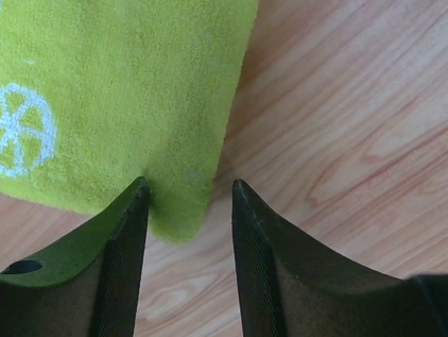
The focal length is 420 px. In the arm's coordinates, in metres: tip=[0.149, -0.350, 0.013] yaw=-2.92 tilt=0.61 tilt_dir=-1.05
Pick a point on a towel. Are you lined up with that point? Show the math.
Towel: at (48, 30)
Spot straight below the gripper: (189, 194)
Gap right in the image ≈ -0.047 m
Gap up in the image ≈ 0.057 m
Image right, in the arm's axes = (cos(yaw), sin(yaw)) = (cos(-2.92), sin(-2.92)) = (-0.976, -0.220)
Image up, in the arm's axes = (-sin(yaw), cos(yaw)) = (0.220, -0.976)
Move = gap right * image right + gap up * image up = -0.047 * (-0.976, -0.220) + 0.057 * (0.220, -0.976) = (0.058, -0.045) m
Target = tip + move = (0.149, -0.350) + (0.058, -0.045) = (0.207, -0.395) m
Length of the move = sqrt(0.058^2 + (-0.045)^2) = 0.073 m
Lined up (within 0.02 m)? 0.073 >= 0.02, so no
